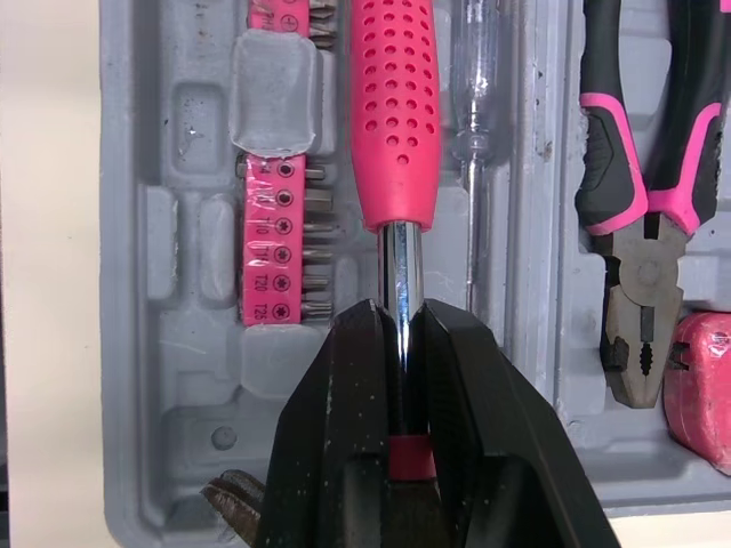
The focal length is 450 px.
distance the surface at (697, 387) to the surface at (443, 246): 10.0 centimetres
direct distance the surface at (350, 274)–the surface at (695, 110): 12.0 centimetres
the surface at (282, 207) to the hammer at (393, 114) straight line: 3.8 centimetres
